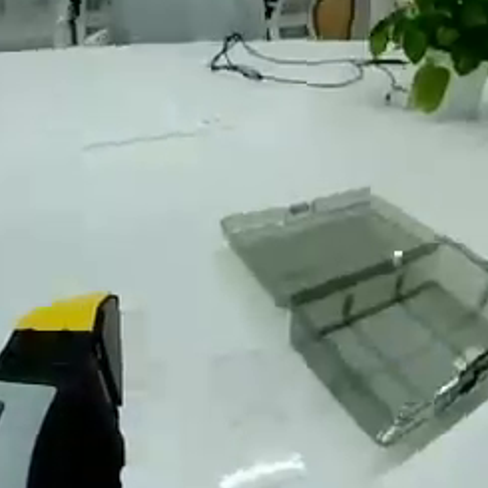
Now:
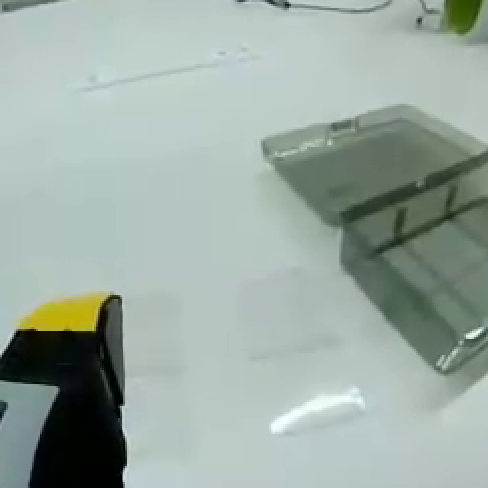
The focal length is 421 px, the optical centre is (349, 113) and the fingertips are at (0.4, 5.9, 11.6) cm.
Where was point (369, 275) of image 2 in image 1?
[317, 355]
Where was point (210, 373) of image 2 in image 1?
[165, 433]
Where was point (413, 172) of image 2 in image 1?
[365, 258]
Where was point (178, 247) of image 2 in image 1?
[140, 316]
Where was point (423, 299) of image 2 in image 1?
[361, 382]
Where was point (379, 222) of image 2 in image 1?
[327, 306]
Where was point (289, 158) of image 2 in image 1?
[247, 238]
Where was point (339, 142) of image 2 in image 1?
[297, 225]
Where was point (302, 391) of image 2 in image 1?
[250, 455]
